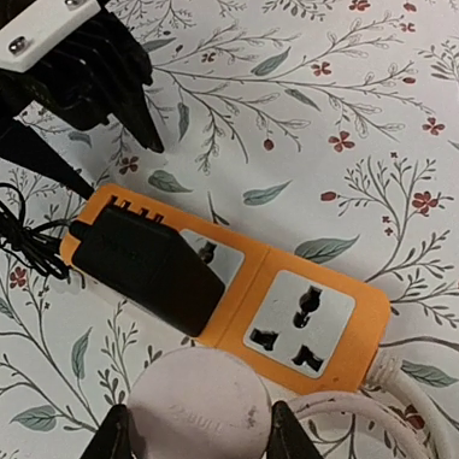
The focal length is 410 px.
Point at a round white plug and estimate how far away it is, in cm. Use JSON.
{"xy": [199, 423], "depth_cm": 8.5}
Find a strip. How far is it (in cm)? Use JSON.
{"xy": [337, 339], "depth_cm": 13.9}
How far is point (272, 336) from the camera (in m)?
0.15
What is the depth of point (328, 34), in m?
0.26
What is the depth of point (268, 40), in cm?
28.0
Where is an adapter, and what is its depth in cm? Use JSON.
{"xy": [145, 266], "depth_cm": 12.9}
